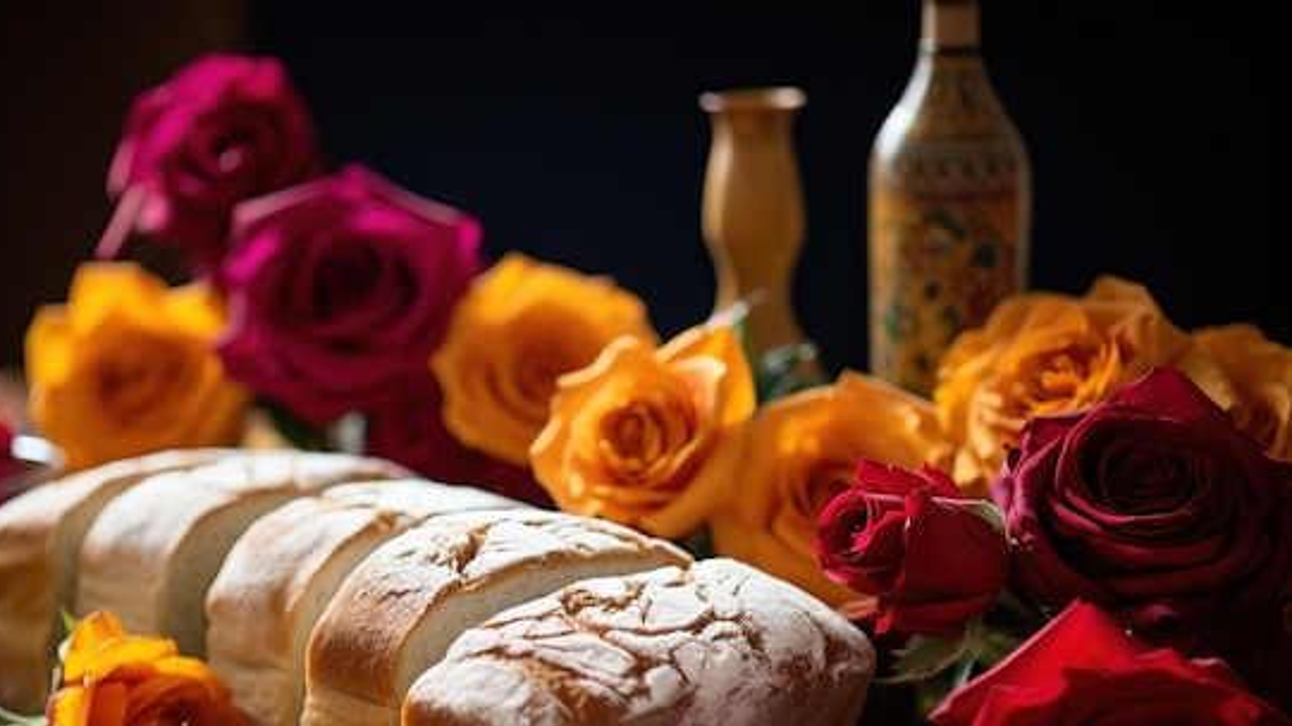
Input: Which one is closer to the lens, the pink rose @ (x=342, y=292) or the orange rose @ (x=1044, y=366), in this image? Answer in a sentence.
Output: Between the pink rose @ (x=342, y=292) and the orange rose @ (x=1044, y=366), the one more in the foreground is the orange rose.
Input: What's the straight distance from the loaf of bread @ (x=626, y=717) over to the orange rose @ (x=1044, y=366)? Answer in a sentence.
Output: Between the loaf of bread @ (x=626, y=717) and the orange rose @ (x=1044, y=366), the distance is 0.192 m.
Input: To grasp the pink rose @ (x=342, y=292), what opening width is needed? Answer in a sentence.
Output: The breadth of the pink rose @ (x=342, y=292) is about 0.100 m.
